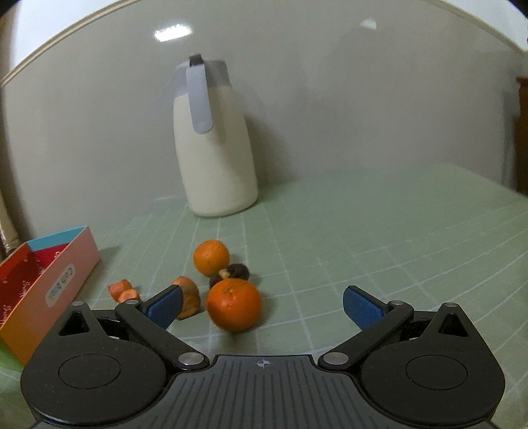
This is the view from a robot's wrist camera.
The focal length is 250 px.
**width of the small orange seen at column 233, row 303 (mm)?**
41 mm.

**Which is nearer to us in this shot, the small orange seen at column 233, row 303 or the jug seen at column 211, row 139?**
The small orange.

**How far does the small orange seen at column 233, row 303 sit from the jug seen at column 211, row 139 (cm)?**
26.1 cm.

